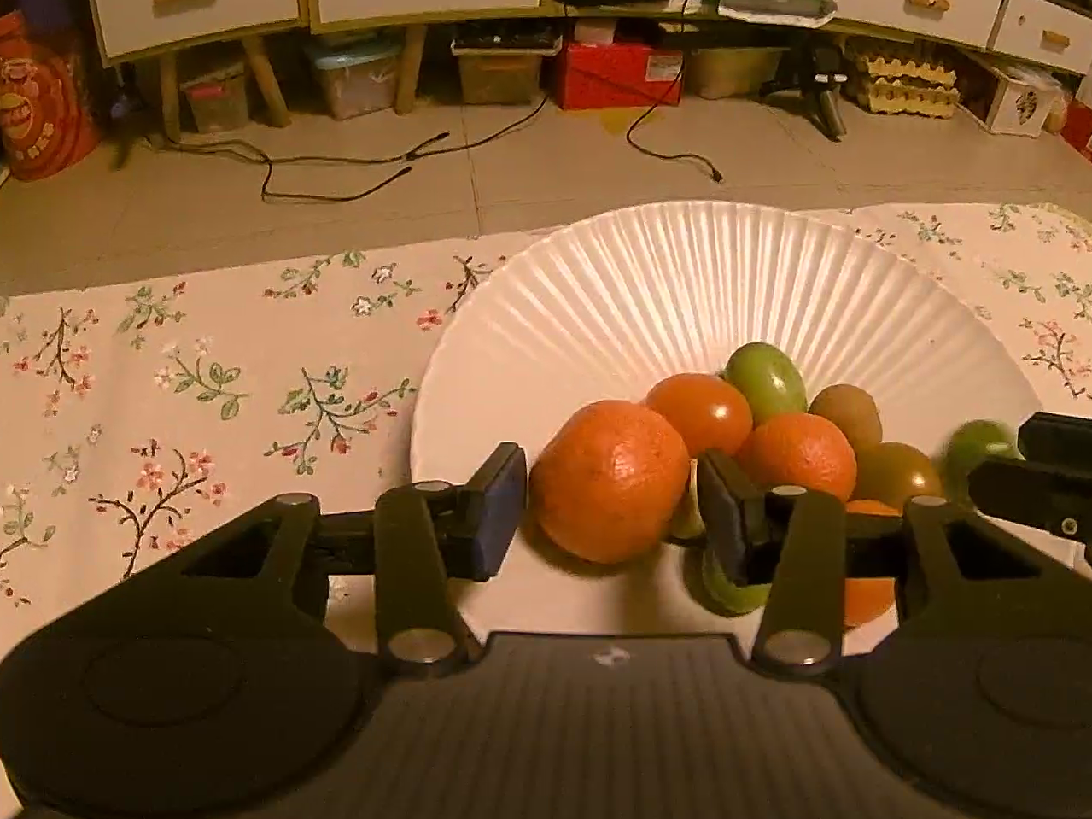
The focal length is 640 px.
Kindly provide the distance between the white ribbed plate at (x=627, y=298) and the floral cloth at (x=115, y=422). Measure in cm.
A string stretched from the white ribbed plate at (x=627, y=298) to the floral cloth at (x=115, y=422) would measure 20.7 cm.
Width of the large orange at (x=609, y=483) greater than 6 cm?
No
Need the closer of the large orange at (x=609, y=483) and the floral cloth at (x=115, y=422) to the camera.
Comparing the large orange at (x=609, y=483) with the floral cloth at (x=115, y=422), the nearer to the camera is the large orange.
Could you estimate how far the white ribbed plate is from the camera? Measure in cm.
In this image, the depth of the white ribbed plate is roughly 23.1 cm.
